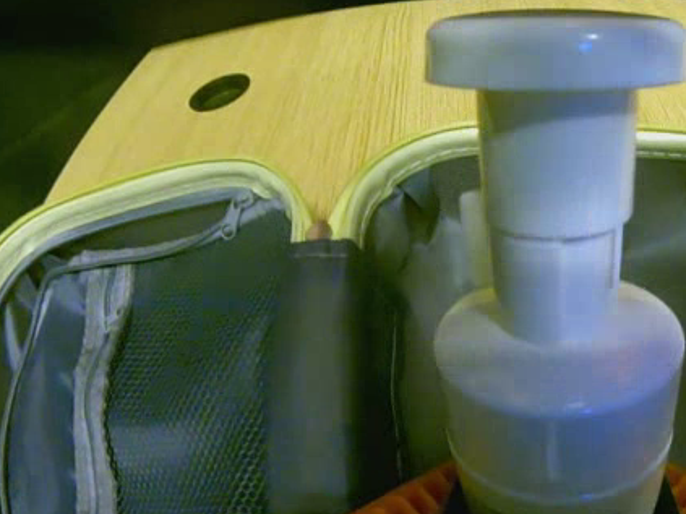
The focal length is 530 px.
Estimate the distance that separates the pump bottle at (x=557, y=347) and point (x=216, y=36). A rough figure will do. Don't use digits.
Answer: twenty-one inches
The pump bottle at (x=557, y=347) and point (x=399, y=111): which of them is farther from the lens?
Answer: point (x=399, y=111)
please estimate depth for point (x=576, y=487)
A rough figure will do. Don't use digits.
Answer: three inches
Find the distance between point (x=295, y=46) and the camera. A rough figure will do. Don't use digits.
Answer: eighteen inches
Depth of point (x=216, y=36) minus depth of point (x=652, y=359)? A rough figure will do. Don't use digits.
Answer: seventeen inches
In this image, is point (x=545, y=20) over 5 inches away from the camera?
Answer: no
